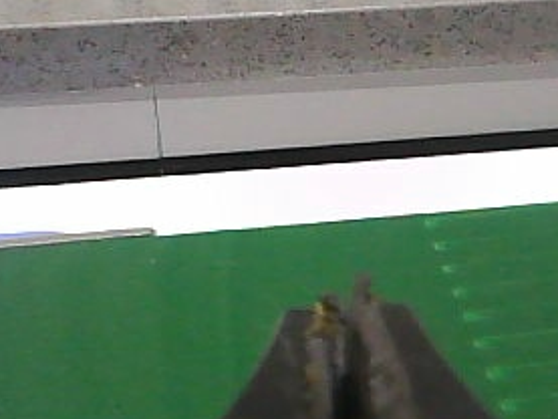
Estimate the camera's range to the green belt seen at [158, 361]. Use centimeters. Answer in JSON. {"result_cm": 31.6}
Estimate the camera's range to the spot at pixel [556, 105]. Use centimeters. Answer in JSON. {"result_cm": 58.0}
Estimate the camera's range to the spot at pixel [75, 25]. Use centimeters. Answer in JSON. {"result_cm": 52.7}
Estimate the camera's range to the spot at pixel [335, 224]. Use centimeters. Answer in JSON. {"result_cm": 38.0}
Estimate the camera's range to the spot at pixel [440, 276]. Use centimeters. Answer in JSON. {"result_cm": 34.5}
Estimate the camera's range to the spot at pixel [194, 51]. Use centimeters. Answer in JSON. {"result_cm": 53.7}
